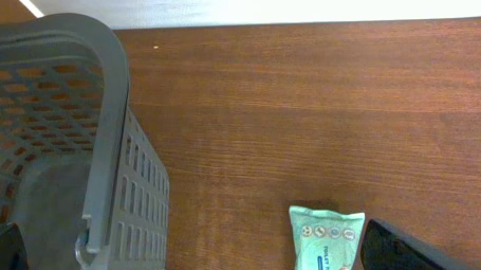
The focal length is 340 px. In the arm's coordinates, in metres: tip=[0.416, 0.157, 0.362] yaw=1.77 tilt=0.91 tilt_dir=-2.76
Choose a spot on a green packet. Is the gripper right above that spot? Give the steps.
Green packet: pixel (327, 230)
Where the gripper would land: (264, 269)
Error right in the image ≈ 0.077 m
Error up in the image ≈ 0.041 m
Image right, in the arm's axes = (cos(yaw), sin(yaw)) = (cos(1.77), sin(1.77)) = (-0.198, 0.980)
Image up, in the arm's axes = (-sin(yaw), cos(yaw)) = (-0.980, -0.198)
Move = error right * image right + error up * image up = 0.077 * (-0.198, 0.980) + 0.041 * (-0.980, -0.198) = (-0.055, 0.067) m
New position = tip + move = (0.416, 0.157) + (-0.055, 0.067) = (0.361, 0.224) m
Distance to move = sqrt((-0.055)^2 + 0.067^2) = 0.087 m
Lined up (within 0.02 m)? 0.087 >= 0.02, so no
